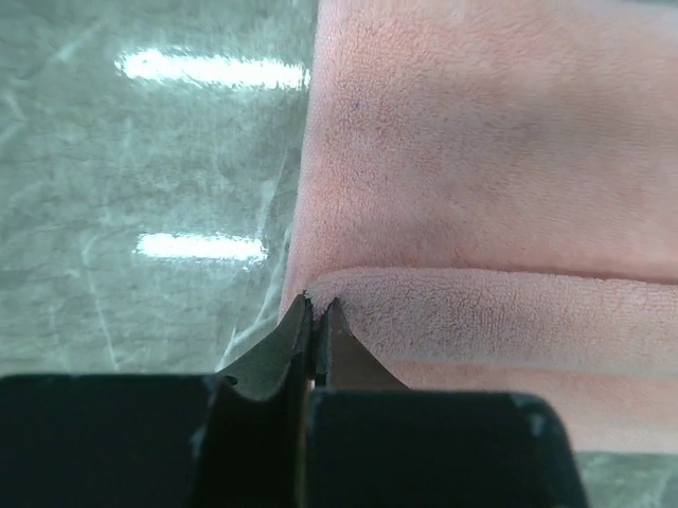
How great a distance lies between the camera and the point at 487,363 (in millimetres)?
174

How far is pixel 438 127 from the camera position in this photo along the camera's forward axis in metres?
0.161

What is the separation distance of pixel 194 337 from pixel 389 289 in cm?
9.5

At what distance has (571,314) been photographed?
0.554ft

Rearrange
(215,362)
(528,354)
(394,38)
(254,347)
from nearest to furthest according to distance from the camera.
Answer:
(254,347)
(394,38)
(528,354)
(215,362)

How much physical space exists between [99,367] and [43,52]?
0.444ft

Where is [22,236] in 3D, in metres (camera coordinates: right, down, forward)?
(-0.133, -0.009, 0.173)

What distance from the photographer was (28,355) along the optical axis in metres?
0.191

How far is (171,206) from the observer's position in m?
0.172

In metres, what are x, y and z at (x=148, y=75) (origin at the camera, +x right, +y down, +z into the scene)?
(-0.071, -0.069, 0.155)

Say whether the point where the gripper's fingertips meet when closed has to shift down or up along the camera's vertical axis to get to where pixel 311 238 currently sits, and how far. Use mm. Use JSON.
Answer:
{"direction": "up", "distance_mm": 25}

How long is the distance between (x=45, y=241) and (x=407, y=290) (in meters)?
0.153

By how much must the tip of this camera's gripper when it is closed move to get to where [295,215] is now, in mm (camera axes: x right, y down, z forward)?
(-12, -35, 24)

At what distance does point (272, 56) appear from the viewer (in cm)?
15.5

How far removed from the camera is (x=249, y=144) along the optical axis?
0.165m

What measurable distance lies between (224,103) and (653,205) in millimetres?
180

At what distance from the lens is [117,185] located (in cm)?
16.8

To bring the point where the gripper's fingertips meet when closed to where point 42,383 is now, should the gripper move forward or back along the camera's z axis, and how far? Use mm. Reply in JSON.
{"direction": "back", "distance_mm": 115}

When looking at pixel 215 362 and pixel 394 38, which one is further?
pixel 215 362

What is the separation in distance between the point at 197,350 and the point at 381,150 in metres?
0.123

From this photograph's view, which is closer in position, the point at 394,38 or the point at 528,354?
the point at 394,38

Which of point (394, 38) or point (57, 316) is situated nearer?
point (394, 38)

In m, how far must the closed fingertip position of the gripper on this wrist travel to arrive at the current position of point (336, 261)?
0.030

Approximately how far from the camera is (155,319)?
0.188 metres

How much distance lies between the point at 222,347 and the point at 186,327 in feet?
0.062

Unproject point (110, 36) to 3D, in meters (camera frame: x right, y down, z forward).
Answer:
(-0.083, -0.081, 0.151)

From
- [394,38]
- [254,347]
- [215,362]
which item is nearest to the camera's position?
[254,347]
